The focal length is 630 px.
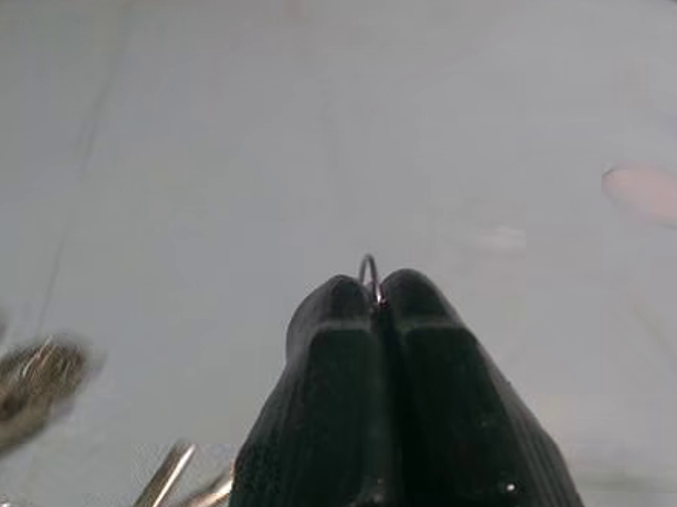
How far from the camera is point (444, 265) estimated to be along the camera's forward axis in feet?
0.799

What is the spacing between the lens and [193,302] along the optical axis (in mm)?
204

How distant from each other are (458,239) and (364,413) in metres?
0.201

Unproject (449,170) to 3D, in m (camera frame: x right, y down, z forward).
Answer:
(0.052, -0.039, 0.300)

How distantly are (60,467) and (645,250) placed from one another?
0.242m

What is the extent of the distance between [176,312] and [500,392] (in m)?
0.149

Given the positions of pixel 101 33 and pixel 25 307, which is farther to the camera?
pixel 101 33

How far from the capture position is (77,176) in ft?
0.815

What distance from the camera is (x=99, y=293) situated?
200mm

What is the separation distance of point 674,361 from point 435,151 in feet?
0.472

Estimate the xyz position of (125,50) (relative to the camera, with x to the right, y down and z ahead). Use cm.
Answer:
(-11.9, -11.3, 34.6)

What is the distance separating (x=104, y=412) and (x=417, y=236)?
0.139 meters

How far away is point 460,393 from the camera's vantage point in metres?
0.066

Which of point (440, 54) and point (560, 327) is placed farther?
point (440, 54)

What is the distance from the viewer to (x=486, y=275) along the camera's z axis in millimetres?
243

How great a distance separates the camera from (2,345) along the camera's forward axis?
177 millimetres

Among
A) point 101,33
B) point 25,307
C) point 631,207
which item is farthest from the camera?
point 101,33

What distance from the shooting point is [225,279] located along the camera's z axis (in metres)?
0.215

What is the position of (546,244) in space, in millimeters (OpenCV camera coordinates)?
(87, -4, 266)

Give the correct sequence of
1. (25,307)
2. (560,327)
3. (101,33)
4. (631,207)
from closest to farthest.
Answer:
(25,307) < (560,327) < (631,207) < (101,33)

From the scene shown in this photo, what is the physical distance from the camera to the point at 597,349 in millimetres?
221

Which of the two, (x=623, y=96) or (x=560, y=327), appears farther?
(x=623, y=96)

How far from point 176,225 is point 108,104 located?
0.329ft
